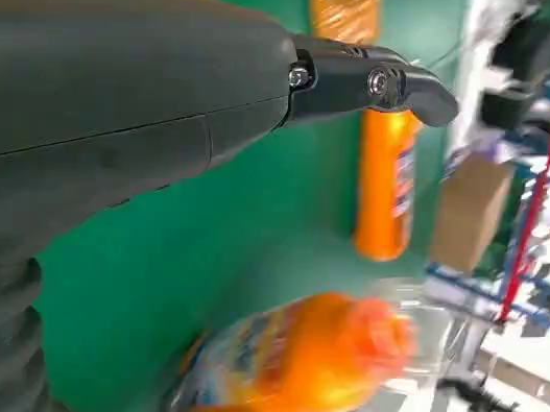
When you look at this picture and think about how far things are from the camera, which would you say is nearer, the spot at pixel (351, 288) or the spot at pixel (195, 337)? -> the spot at pixel (195, 337)
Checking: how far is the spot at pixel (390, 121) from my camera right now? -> 53.6 cm
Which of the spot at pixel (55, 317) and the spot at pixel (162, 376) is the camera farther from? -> the spot at pixel (162, 376)
